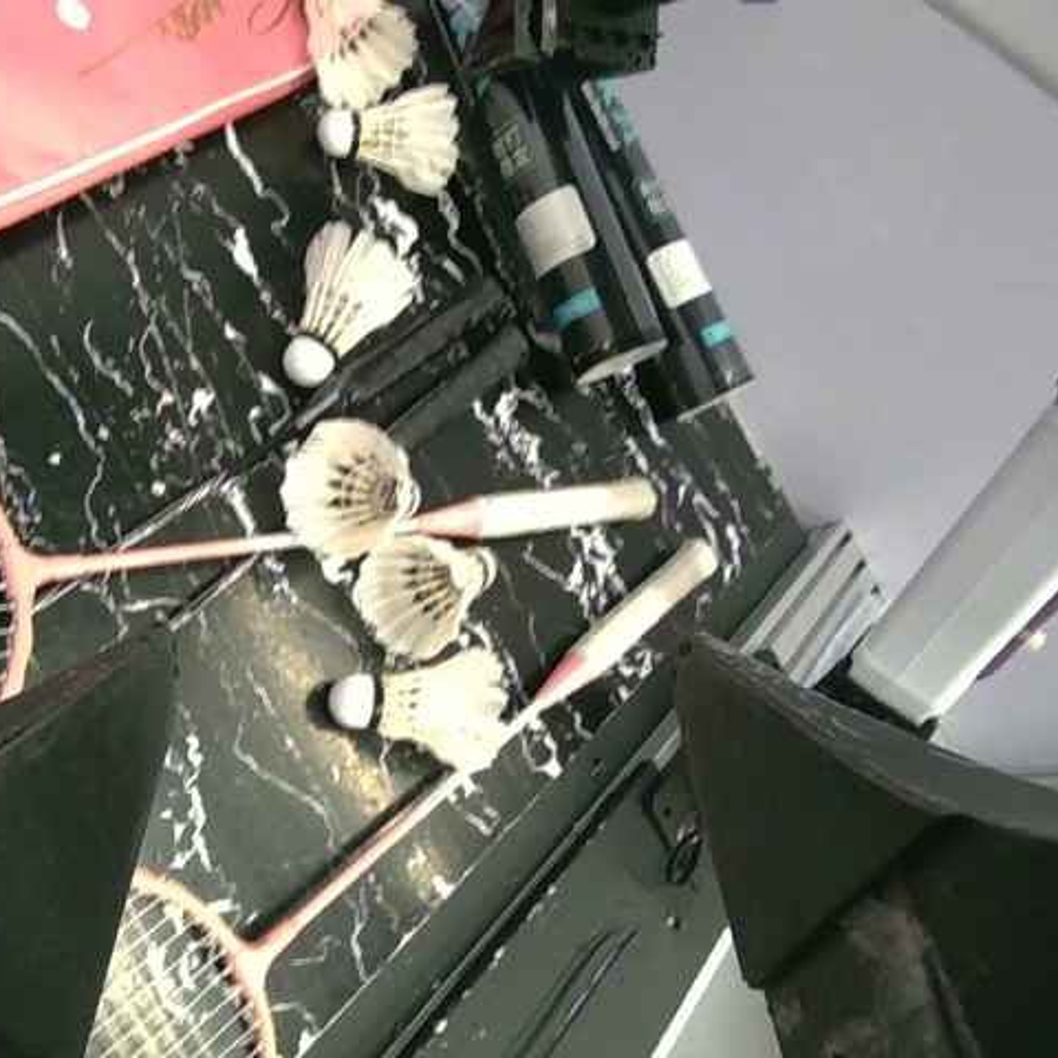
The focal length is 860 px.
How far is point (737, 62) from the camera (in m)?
0.695
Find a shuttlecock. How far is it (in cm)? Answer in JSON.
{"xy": [408, 137], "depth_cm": 53.8}
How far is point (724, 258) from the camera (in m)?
0.774
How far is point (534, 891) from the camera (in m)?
0.490
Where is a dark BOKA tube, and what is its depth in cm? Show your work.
Pixel: (706, 369)
Edge pixels: (619, 98), (716, 403)
Size in pixels = √((716 − 619)² + (403 − 98)²) = 320 px
Physical size ≈ 23.2 cm
Depth = focal length × physical size / size in pixels = 860 × 23.2 / 320 = 62.4 cm
